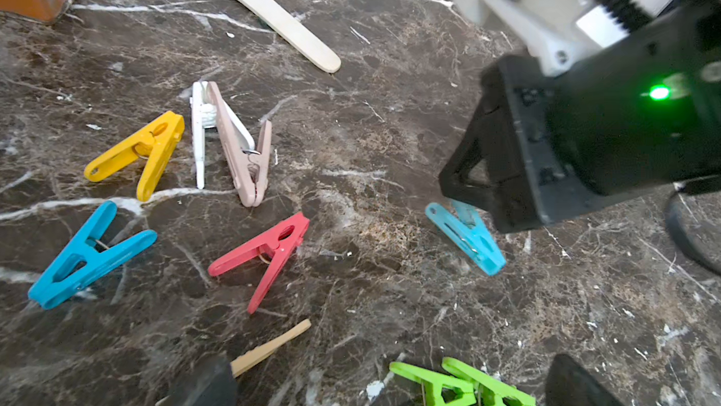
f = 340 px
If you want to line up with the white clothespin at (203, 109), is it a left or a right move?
That's left.
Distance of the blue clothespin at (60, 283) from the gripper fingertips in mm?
Around 155 mm, I'd say.
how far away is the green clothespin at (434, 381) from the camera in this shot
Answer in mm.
It's roughly 181 mm from the lens.
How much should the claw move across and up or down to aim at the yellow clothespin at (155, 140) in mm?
Approximately 134 mm to the left and 17 mm up.
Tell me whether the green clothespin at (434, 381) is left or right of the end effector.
Right, as far as I can tell.
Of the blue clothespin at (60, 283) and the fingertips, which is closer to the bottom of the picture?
The fingertips are closer to the bottom edge than the blue clothespin at (60, 283).
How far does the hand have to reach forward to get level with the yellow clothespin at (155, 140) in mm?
The yellow clothespin at (155, 140) is 125 mm ahead.
